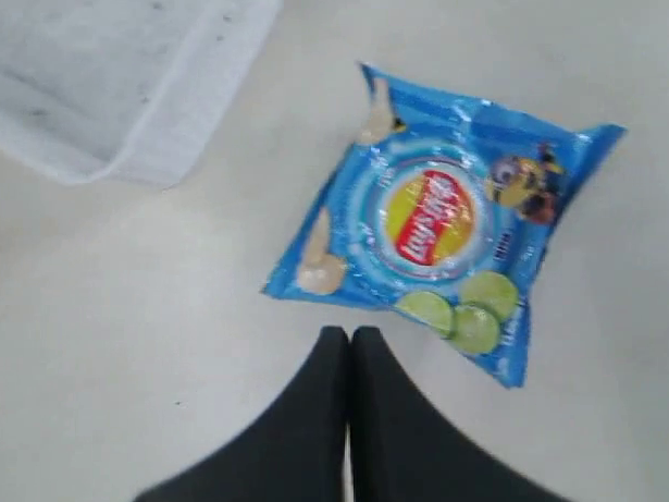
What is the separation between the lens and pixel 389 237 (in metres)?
0.24

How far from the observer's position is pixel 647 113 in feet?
0.89

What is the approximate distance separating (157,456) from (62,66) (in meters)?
0.22

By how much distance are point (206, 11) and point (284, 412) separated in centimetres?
17.4

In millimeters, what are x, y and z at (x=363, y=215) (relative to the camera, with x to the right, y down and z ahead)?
(13, -16, 244)

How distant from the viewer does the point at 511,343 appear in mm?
229

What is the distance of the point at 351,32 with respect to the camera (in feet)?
0.94

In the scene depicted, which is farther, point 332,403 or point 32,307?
point 32,307

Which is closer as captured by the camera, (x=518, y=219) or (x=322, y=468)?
(x=322, y=468)

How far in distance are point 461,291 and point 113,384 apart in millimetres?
189

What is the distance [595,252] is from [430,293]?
0.323 ft

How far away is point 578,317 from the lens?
271 mm

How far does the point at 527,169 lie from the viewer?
23.2 centimetres

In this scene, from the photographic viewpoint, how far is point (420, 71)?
28.2 centimetres

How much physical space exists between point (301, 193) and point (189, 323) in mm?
91

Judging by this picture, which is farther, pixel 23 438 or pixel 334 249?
pixel 23 438

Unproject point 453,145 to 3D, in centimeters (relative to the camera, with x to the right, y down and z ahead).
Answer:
(5.3, -4.8, 24.0)

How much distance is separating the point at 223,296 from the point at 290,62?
0.13 m

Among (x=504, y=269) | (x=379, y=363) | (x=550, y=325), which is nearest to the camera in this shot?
(x=379, y=363)

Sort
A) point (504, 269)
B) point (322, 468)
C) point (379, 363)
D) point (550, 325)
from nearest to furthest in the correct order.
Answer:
1. point (322, 468)
2. point (379, 363)
3. point (504, 269)
4. point (550, 325)

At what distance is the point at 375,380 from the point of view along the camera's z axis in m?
0.09

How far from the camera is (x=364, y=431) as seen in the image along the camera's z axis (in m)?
0.08

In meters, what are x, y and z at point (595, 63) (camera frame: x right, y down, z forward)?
(0.134, -0.096, 0.274)
